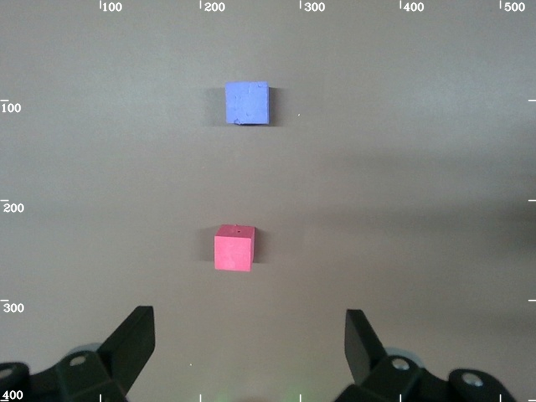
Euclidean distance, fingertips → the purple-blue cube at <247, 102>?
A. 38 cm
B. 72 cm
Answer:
A
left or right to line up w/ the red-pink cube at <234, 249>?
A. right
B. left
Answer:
B
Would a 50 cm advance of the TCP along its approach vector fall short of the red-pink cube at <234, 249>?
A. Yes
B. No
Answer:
B
